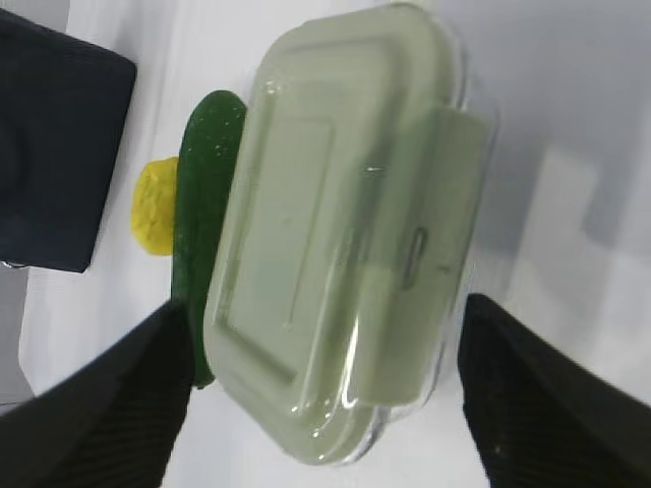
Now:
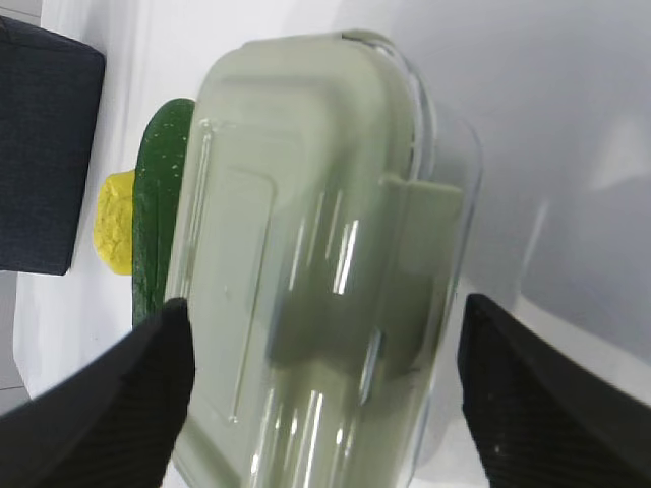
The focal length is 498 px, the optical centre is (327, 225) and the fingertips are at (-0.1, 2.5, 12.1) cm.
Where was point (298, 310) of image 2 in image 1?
[354, 218]
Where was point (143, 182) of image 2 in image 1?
[189, 160]
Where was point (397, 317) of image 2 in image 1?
[436, 218]
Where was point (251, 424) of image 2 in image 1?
[308, 323]
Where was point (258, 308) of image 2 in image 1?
[317, 226]
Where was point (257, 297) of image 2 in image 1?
[316, 217]
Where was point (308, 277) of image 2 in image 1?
[363, 191]
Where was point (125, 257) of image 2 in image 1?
[160, 236]
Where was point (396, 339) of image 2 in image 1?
[435, 236]
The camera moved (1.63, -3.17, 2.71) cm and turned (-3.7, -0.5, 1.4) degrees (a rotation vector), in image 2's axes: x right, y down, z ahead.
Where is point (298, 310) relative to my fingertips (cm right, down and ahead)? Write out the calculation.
Match in image 1: (354, 218)
Lens distortion: small
Without the rotation = (354, 218) rotated by (3.7, 0.5, -1.4) degrees = (358, 185)
Shift in y = 185 - 310 = -125 px
Pixels from centre = 185 - 225 = -40 px
Depth = (focal length * move down - pixels from centre * move ahead) / shift = (498 * (-3.17) - (-40) * 2.71) / (-125) = (-1578.66 - (-108.4)) / (-125) = -1470.26 / (-125) = 11.8 cm
Right of the camera = (x - centre x) * depth / focal length = (298 - 327) * 11.8 / 498 = -0.7 cm
Down from the camera = (y - centre y) * depth / focal length = (310 - 225) * 11.8 / 498 = 2.0 cm
From the fingertips = (right, down, depth) - fingertips = (-0.7, 2.0, 11.8) - (-0.1, 2.5, 12.1) = (-0.6, -0.5, -0.3) cm
Is that point where the fingertips would close? yes
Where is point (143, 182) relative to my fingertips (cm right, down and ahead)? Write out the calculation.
Match in image 1: (189, 160)
Lens distortion: small
Without the rotation = (189, 160) rotated by (3.7, 0.5, -1.4) degrees = (190, 131)
Shift in y = 131 - 182 = -51 px
Pixels from centre = 131 - 225 = -94 px
Depth = (focal length * move down - pixels from centre * move ahead) / shift = (498 * (-3.17) - (-94) * 2.71) / (-51) = (-1578.66 - (-254.74)) / (-51) = -1323.92 / (-51) = 26.0 cm
Right of the camera = (x - centre x) * depth / focal length = (143 - 327) * 26.0 / 498 = -9.6 cm
Down from the camera = (y - centre y) * depth / focal length = (182 - 225) * 26.0 / 498 = -2.2 cm
From the fingertips = (right, down, depth) - fingertips = (-9.6, -2.2, 26.0) - (-0.1, 2.5, 12.1) = (-9.5, -4.7, 13.9) cm
Is that point where the fingertips would close? no
